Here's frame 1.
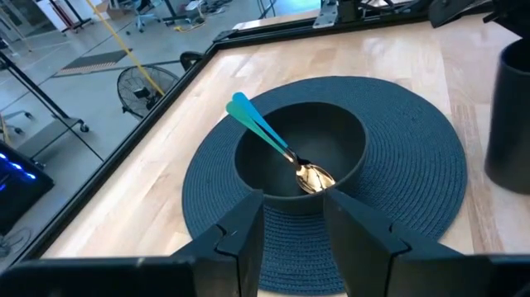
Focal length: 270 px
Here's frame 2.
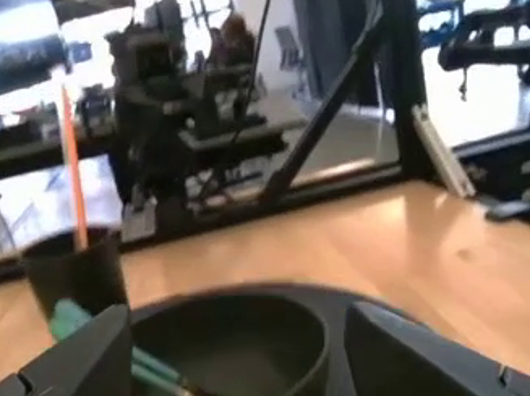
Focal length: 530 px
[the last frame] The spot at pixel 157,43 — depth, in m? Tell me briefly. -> Looks like 0.589 meters.
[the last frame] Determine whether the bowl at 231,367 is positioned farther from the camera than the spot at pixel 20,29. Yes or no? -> no
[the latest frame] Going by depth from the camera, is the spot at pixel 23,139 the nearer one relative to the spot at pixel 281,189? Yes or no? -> no
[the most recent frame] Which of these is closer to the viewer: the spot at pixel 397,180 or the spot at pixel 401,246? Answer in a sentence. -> The spot at pixel 401,246 sits closer.
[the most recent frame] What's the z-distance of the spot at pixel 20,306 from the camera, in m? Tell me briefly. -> About 0.622 meters from the camera.
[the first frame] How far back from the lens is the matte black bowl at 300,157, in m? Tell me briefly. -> About 0.349 meters.
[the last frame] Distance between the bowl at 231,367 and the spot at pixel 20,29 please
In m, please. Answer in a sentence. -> My estimate is 1.232 meters.
